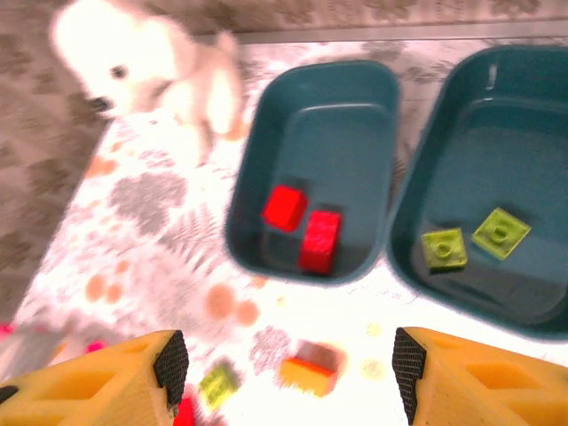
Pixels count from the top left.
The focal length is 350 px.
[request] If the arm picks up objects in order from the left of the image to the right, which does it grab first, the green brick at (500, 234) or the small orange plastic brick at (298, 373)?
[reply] the small orange plastic brick
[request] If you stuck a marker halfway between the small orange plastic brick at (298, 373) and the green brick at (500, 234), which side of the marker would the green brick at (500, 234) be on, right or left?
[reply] right
